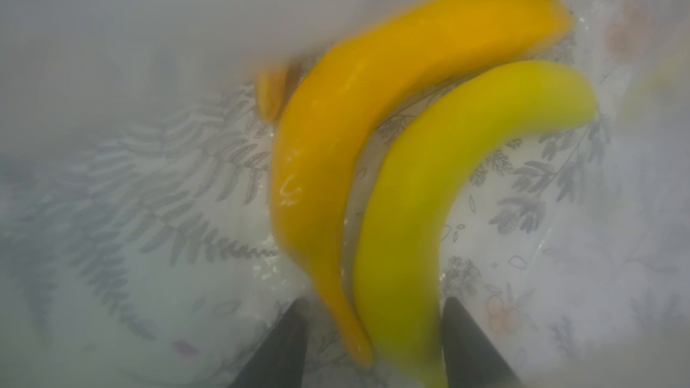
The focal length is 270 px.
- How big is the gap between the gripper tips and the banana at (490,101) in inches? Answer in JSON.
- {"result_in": 3.4}
